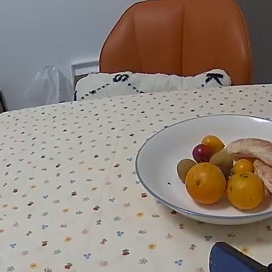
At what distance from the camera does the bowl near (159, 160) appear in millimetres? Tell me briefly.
About 401 mm.

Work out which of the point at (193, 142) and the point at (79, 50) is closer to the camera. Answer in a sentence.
It looks like the point at (193, 142) is nearer.

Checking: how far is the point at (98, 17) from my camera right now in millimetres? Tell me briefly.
Looks like 1794 mm.

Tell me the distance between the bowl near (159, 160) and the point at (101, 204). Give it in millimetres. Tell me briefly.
Roughly 88 mm.

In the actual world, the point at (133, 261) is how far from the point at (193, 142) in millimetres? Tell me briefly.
Around 196 mm.

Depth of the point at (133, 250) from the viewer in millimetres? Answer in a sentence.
That's 304 mm.

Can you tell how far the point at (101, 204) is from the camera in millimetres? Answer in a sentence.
That's 374 mm.

